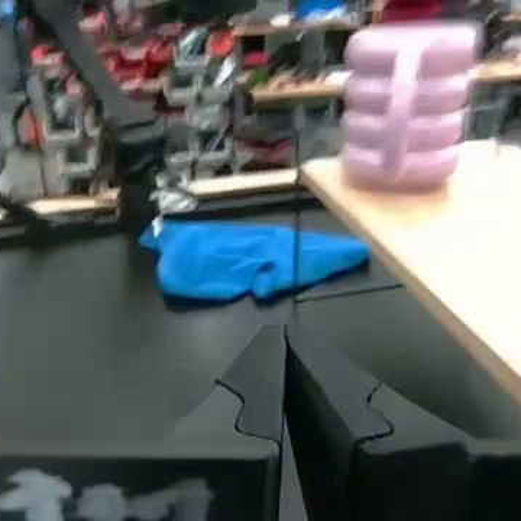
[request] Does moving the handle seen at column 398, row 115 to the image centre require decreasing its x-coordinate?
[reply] yes
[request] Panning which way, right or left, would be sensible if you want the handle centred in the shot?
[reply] right
